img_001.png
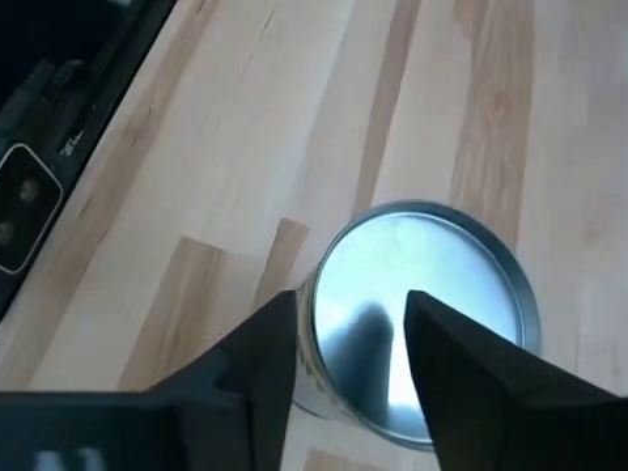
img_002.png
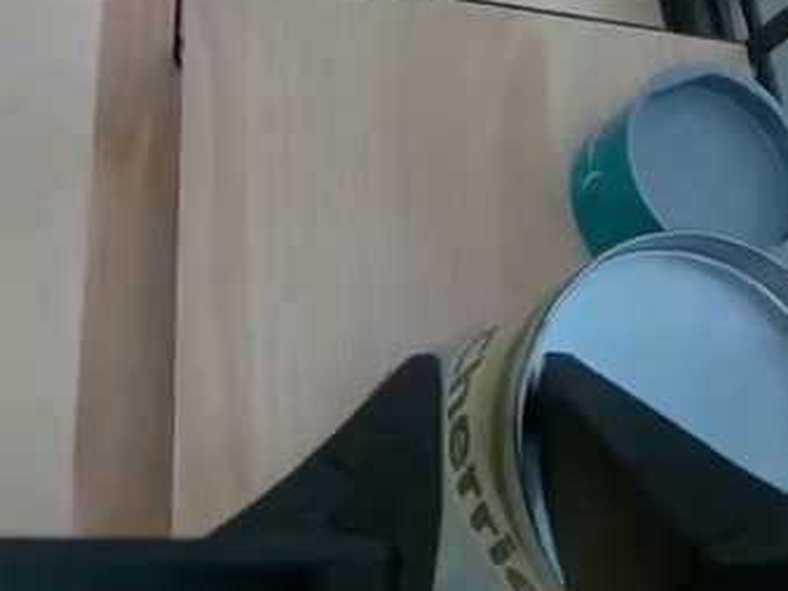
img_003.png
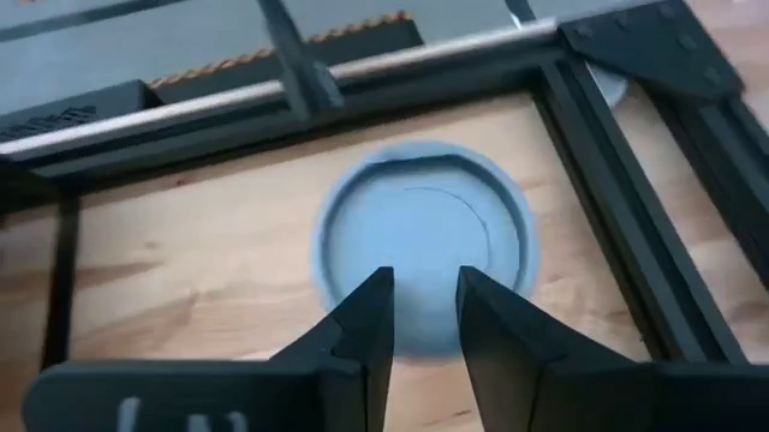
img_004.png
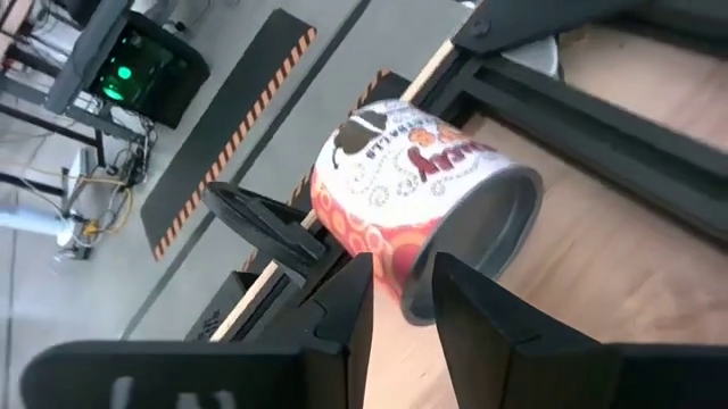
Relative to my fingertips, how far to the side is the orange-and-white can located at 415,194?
Right 0.2 cm
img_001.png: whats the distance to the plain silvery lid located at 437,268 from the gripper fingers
~2.7 cm
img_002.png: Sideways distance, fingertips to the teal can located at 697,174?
Right 6.8 cm
